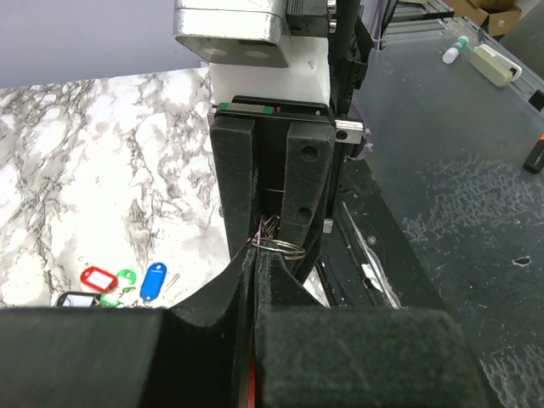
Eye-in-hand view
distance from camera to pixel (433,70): 68 centimetres
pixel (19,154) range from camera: 49 centimetres
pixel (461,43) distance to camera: 71 centimetres
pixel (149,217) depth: 44 centimetres
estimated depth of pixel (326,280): 40 centimetres
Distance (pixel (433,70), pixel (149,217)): 62 centimetres
